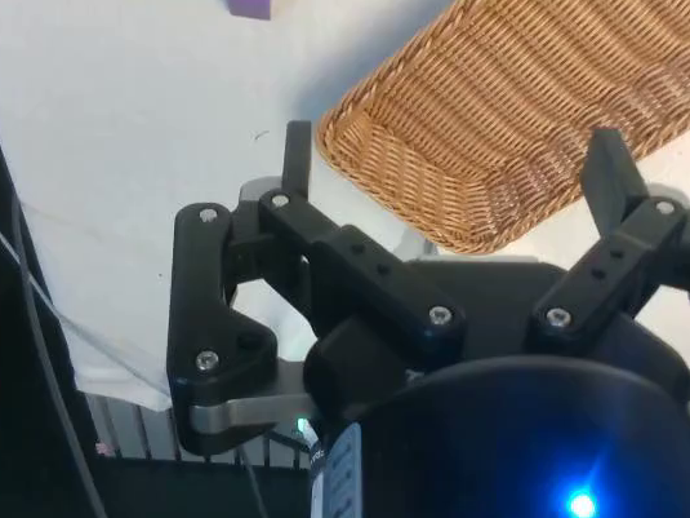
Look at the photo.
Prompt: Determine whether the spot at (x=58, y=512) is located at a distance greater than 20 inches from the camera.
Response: Yes.

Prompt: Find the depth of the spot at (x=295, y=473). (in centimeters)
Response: 108.7

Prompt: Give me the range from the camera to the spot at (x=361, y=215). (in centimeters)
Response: 71.4

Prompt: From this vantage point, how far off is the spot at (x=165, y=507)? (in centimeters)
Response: 104.9

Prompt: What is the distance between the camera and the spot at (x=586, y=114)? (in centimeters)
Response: 61.2

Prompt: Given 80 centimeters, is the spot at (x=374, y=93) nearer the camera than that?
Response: Yes.

